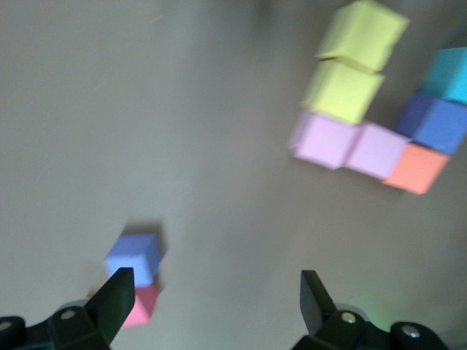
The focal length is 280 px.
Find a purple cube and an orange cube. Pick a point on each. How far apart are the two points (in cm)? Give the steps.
Purple cube: pixel (376, 152), depth ≈ 37.2 cm
Orange cube: pixel (420, 164), depth ≈ 38.0 cm
Gap across the image ≈ 6.6 cm
Depth gap = 38.0 - 37.2 = 0.8 cm
Distance = √(gap across the image² + depth gap²) = √(6.6² + 0.8²) = 6.6 cm
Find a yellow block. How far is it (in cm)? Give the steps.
Position in the image: (341, 91)
Opposite edges: (334, 116), (351, 67)
Apparent size = √((351 - 334)² + (116 - 67)²) = 52 px
Physical size ≈ 6.0 cm
Depth = focal length × physical size / apparent size = 280 × 6.0 / 52 = 32.3 cm
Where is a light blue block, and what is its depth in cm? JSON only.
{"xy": [446, 76], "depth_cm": 35.4}
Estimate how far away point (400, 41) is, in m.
0.38
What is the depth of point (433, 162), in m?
0.38
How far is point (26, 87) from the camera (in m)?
0.40
